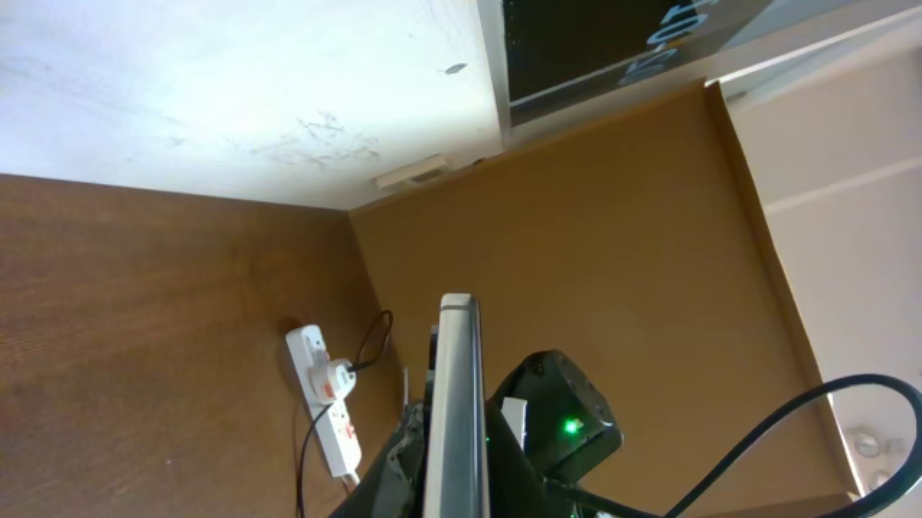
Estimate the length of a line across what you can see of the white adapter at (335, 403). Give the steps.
True size ~ 20.5 cm
Opposite edges: (309, 325), (357, 465)
Apparent size = sqrt((357 - 309)**2 + (465 - 325)**2) = 148 px
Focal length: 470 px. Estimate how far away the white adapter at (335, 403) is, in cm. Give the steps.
Depth = focal length * true size / apparent size = 470 * 20.5 / 148 = 65.1 cm
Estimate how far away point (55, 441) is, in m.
0.312
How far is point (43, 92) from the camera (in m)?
0.263
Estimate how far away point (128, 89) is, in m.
0.289
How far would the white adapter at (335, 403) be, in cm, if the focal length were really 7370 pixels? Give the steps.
Depth = focal length * true size / apparent size = 7370 * 20.5 / 148 = 1020.8 cm
